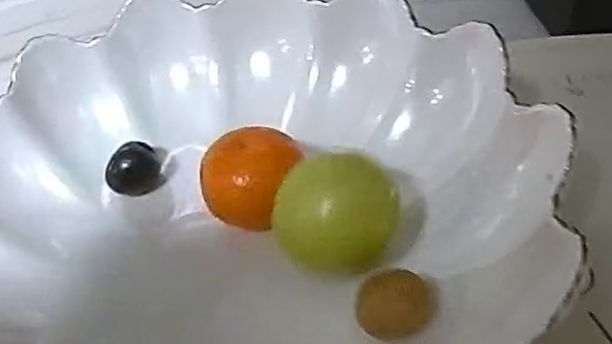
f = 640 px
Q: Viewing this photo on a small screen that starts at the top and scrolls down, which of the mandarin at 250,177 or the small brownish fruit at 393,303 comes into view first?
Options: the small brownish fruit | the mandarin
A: the mandarin
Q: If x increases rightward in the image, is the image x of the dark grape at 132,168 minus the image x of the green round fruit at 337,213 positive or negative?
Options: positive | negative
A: negative
